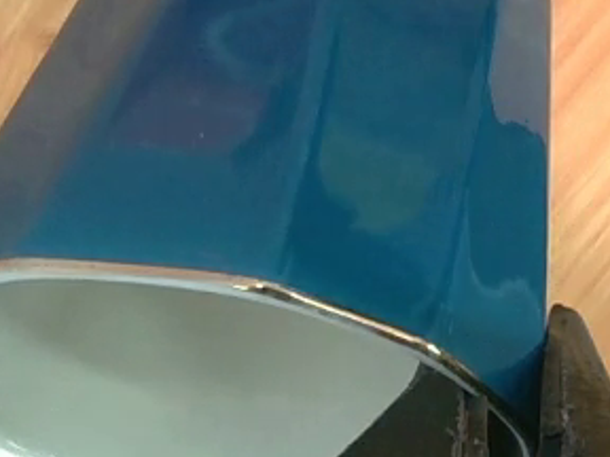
In the depth comparison of the surface at (524, 45) and the surface at (28, 265), the closer one is the surface at (28, 265).
The surface at (60, 195) sits 10.4 cm from the camera.
The z-distance from the camera to the surface at (66, 147) is 10.9 cm.
Relative to the camera, the surface at (462, 53) sits at a depth of 11.9 cm.
From the viewpoint of this photo, the surface at (346, 49) is 11.3 cm away.
The distance of the surface at (28, 265) from the surface at (60, 195) is about 0.8 cm.
The surface at (335, 3) and the surface at (524, 45) are 3.1 cm apart.
Straight-line distance, the surface at (346, 49) to the surface at (462, 53): 1.7 cm.
